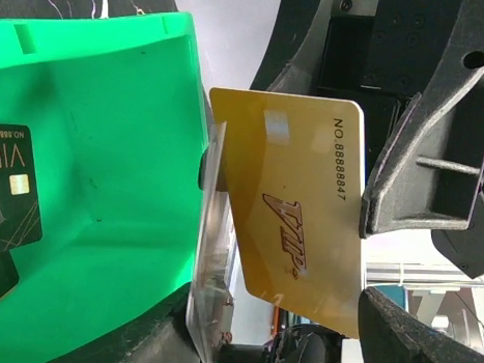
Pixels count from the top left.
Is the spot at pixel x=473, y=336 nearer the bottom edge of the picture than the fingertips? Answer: Yes.
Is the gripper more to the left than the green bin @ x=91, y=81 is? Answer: No
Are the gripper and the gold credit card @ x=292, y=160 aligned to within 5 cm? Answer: Yes
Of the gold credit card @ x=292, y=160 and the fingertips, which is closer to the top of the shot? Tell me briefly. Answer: The gold credit card @ x=292, y=160 is closer to the top edge than the fingertips.
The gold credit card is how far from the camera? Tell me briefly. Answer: 13.6 cm or so.
